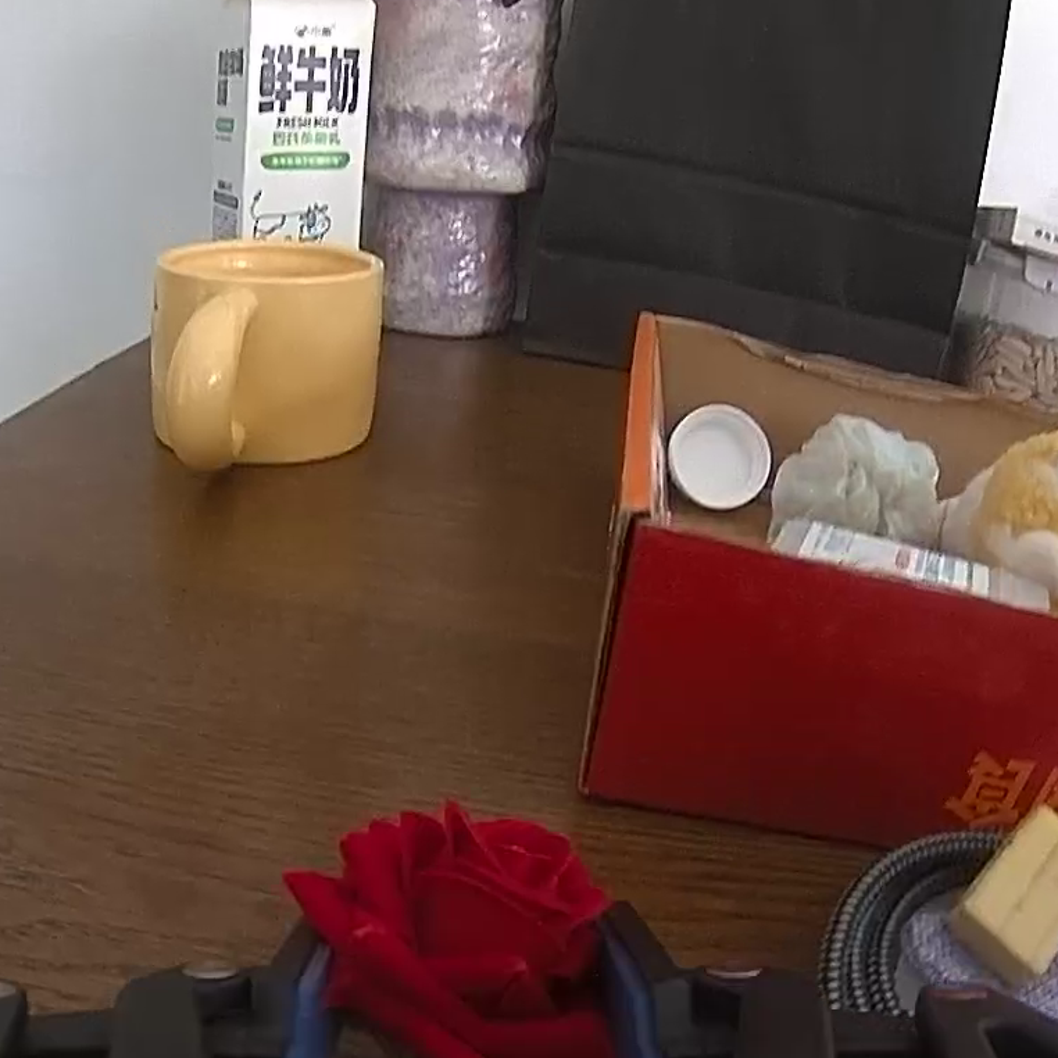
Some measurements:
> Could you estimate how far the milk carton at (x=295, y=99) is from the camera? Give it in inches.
19.5
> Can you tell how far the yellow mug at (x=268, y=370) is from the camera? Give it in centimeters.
37.7
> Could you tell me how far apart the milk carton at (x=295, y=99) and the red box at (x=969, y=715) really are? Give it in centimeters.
47.5
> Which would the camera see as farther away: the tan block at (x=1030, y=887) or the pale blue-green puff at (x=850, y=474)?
pale blue-green puff
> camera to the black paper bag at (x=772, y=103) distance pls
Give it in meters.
0.511
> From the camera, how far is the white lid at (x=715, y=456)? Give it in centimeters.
39.4
